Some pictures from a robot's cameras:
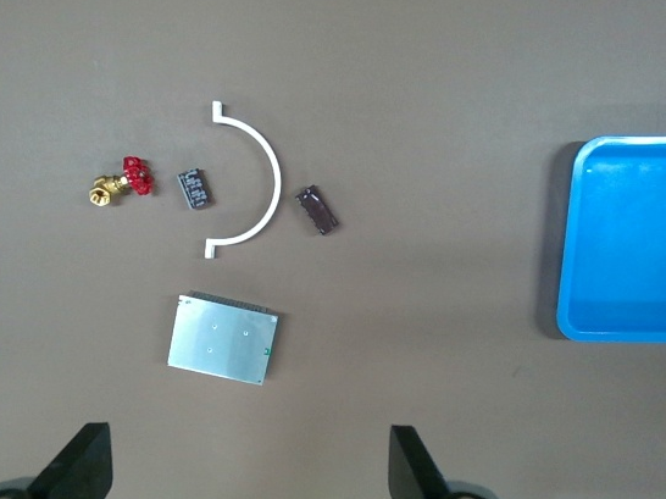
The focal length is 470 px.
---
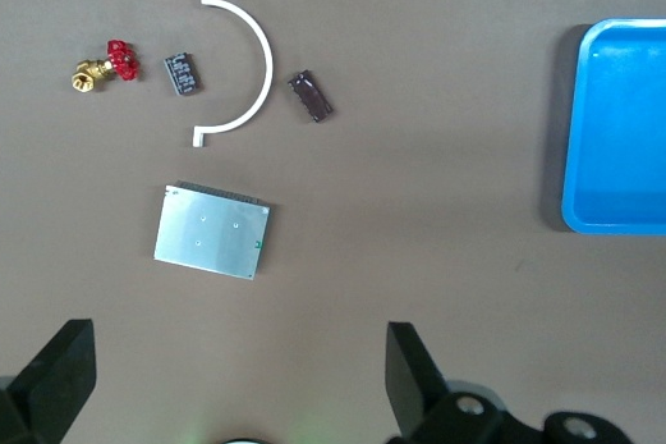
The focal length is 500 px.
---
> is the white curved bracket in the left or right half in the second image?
left
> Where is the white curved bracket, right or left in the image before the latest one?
left
